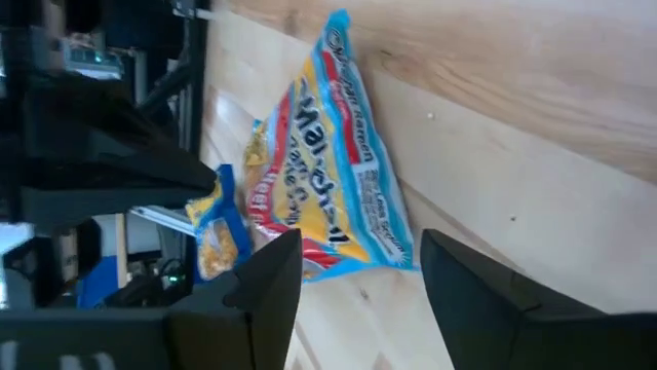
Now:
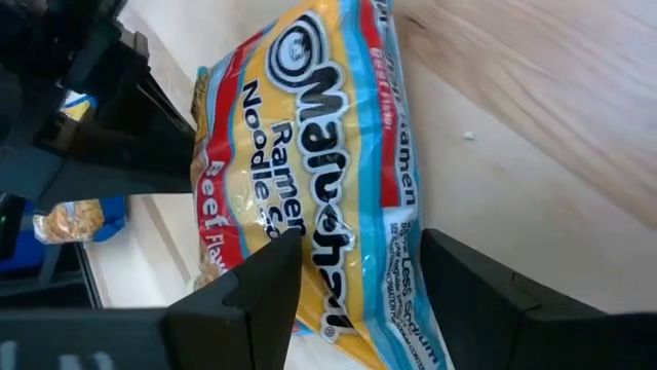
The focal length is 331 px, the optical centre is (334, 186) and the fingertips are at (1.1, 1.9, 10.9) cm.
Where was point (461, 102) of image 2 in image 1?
[421, 94]
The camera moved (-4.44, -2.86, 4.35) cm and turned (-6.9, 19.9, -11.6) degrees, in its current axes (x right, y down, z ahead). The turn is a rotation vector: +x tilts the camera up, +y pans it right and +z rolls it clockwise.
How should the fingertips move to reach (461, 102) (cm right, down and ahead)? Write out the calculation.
Same point in image 1: (421, 94)
Lens distortion: small
Without the rotation = (421, 94) rotated by (6.9, -19.9, 11.6) degrees = (326, 62)
Parallax in x = 326 − 461 = -135 px
Pixels from centre = 326 − 334 = -8 px
Depth = (focal length × move right − pixels from centre × move ahead) / parallax = (331 × (-4.44) − (-8) × 4.35) / (-135) = (-1469.64 − (-34.8)) / (-135) = -1434.84 / (-135) = 10.6 cm
Right of the camera = (x − centre x) × depth / focal length = (461 − 334) × 10.6 / 331 = 4.1 cm
Down from the camera = (y − centre y) × depth / focal length = (102 − 186) × 10.6 / 331 = -2.7 cm
From the fingertips = (right, down, depth) − fingertips = (4.1, -2.7, 10.6) − (1.1, 1.9, 10.9) = (3.0, -4.6, -0.3) cm
Would closing now pinch that exact spot? no
